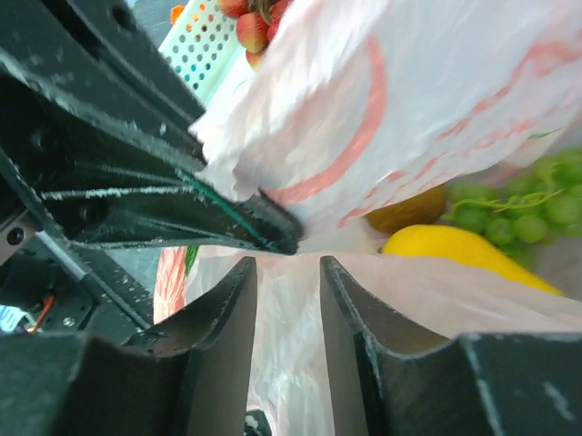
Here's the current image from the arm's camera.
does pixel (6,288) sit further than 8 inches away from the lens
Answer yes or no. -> yes
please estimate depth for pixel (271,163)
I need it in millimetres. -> Depth: 102 millimetres.
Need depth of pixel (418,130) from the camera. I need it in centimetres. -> 9.7 centimetres.
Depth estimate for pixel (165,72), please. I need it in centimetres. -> Roughly 11.4 centimetres.
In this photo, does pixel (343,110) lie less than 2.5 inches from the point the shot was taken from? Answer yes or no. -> no
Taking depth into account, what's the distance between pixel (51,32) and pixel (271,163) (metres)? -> roughly 0.062 metres
